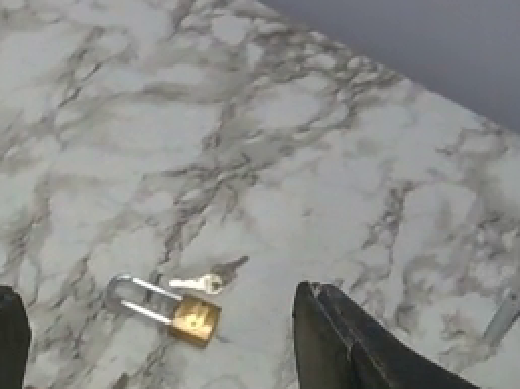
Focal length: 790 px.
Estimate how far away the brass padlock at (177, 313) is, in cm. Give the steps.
Real span ~ 7.4 cm
Edge pixels: (110, 286), (214, 328)
Span in pixels = sqrt((214 - 110)**2 + (328 - 286)**2) = 112 px
Depth = focal length * real span / span in pixels = 790 * 7.4 / 112 = 52.2 cm
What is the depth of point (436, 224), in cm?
63.1
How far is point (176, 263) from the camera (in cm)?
54.5
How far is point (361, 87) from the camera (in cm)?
75.1
